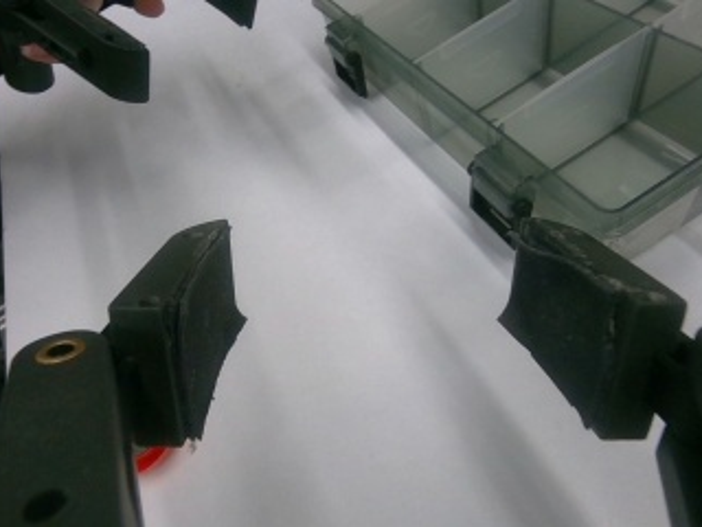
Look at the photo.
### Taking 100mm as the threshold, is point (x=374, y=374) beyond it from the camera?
yes

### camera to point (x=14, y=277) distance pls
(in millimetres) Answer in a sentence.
Seen from the camera, point (x=14, y=277) lies at a depth of 256mm.

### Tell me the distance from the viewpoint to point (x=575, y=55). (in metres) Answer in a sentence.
The depth of point (x=575, y=55) is 0.199m.

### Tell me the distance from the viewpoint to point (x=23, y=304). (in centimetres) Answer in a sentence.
Along the camera's viewing axis, point (x=23, y=304) is 24.2cm out.

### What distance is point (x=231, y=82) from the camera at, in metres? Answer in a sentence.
In camera coordinates, point (x=231, y=82) has a depth of 0.292m.

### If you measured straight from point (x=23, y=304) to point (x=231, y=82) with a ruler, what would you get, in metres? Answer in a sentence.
The distance separating point (x=23, y=304) and point (x=231, y=82) is roughly 0.172m.

